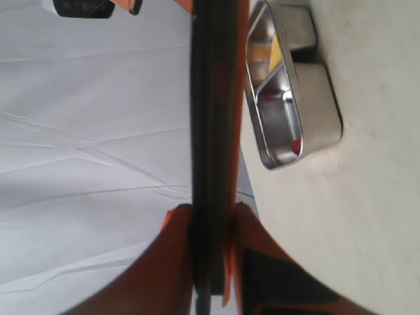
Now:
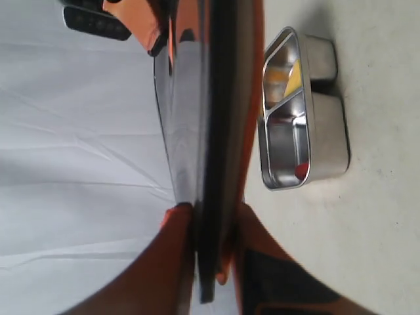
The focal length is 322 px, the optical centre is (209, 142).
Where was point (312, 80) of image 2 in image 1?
[292, 50]
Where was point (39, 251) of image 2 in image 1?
[56, 265]
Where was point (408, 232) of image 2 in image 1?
[410, 190]
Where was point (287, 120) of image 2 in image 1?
[276, 96]
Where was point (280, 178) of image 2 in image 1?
[278, 156]
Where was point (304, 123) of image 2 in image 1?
[291, 96]
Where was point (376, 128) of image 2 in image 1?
[363, 89]
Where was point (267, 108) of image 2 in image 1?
[255, 87]
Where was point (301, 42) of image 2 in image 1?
[275, 12]
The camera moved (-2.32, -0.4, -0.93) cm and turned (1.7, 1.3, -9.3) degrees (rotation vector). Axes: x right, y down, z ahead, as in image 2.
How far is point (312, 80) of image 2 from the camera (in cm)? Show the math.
Match in image 1: (292, 50)
Lens distortion: small
Without the rotation = (292, 50) rotated by (-1.7, -1.3, 9.3) degrees = (296, 75)
Shift in x = 296 - 312 = -16 px
Pixels from centre = 296 - 209 = 87 px
Depth = (focal length * move right - pixels from centre * move ahead) / shift = (322 * (-2.32) - 87 * (-0.93)) / (-16) = (-747.04 - (-80.91)) / (-16) = -666.13 / (-16) = 41.6 cm
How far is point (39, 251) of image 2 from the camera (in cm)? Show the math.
Match in image 1: (56, 265)
Lens distortion: small
Without the rotation = (56, 265) rotated by (-1.7, -1.3, 9.3) degrees = (26, 250)
Shift in x = 26 - 39 = -13 px
Pixels from centre = 26 - 209 = -183 px
Depth = (focal length * move right - pixels from centre * move ahead) / shift = (322 * (-2.32) - (-183) * (-0.93)) / (-13) = (-747.04 - 170.19) / (-13) = -917.23 / (-13) = 70.6 cm
